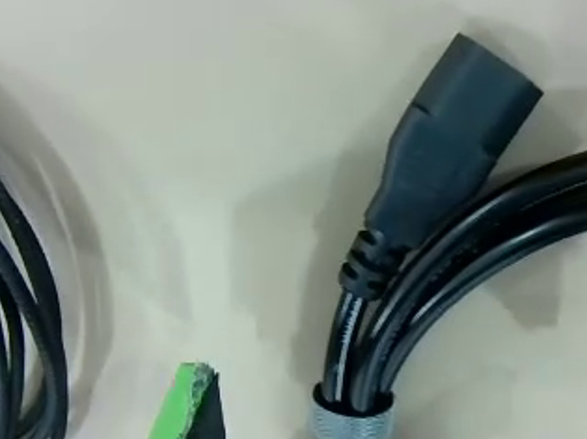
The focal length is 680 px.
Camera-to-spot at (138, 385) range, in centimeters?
18.6 centimetres

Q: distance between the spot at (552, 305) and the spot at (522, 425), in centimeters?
3.7 centimetres

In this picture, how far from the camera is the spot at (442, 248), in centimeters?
14.2 centimetres

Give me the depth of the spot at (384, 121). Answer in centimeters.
15.1 centimetres

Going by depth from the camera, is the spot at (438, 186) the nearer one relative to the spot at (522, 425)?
yep

